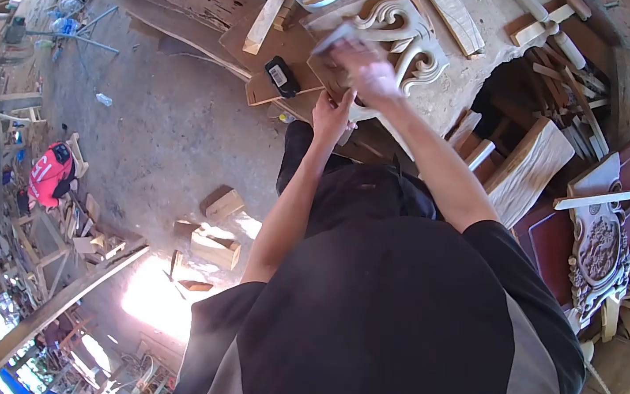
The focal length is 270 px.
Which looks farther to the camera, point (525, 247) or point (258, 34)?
point (525, 247)

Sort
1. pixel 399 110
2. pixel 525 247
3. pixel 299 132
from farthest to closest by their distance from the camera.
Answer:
pixel 299 132 → pixel 525 247 → pixel 399 110

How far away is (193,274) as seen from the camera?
1.983 meters

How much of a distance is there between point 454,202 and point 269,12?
0.547 m

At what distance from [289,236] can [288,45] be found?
47.7cm

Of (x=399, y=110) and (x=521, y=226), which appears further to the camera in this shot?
(x=521, y=226)

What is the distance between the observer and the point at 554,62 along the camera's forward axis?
0.574 m

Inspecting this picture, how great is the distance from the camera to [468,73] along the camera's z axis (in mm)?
533

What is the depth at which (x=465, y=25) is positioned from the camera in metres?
0.463

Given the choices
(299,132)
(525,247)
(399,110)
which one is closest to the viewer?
(399,110)

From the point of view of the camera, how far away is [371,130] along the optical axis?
2.515 ft

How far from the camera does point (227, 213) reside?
1743mm

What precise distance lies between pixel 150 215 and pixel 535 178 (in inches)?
92.79

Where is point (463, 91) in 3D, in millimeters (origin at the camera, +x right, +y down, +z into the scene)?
(362, -256, 554)

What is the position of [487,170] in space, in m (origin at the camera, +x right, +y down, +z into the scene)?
(0.457, -0.065, 0.611)

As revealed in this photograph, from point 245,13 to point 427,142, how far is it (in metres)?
0.612

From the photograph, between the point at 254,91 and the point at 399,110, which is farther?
the point at 254,91

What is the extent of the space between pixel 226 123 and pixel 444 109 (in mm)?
1342

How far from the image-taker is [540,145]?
0.491m

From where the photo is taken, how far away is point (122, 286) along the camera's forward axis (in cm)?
234.7

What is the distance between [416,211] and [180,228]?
1.878 m

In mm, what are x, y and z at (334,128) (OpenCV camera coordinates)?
(37, -136, 523)

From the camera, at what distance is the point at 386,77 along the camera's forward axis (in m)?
0.465
